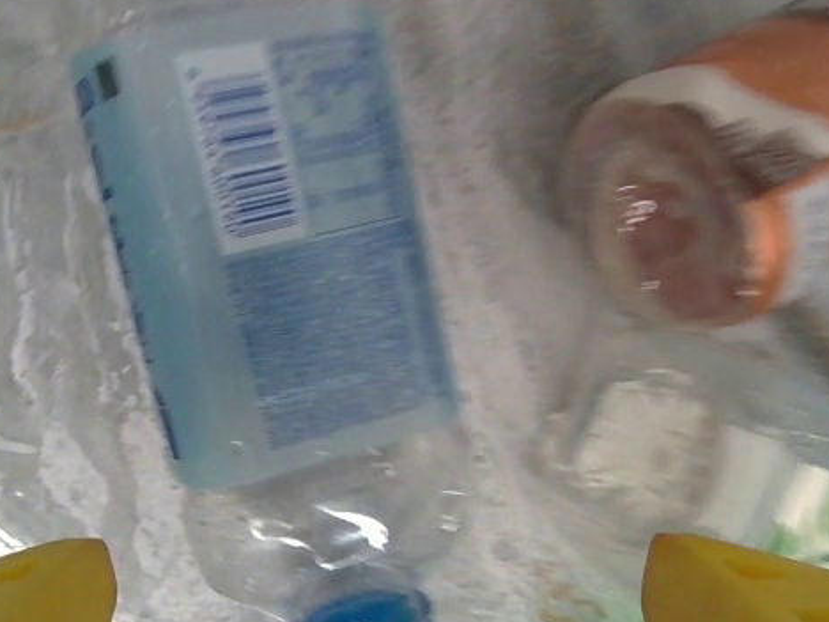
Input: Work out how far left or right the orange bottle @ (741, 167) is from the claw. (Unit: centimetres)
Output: right by 6.9 cm
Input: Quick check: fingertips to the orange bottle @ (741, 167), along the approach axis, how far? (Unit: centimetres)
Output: 6.1 cm
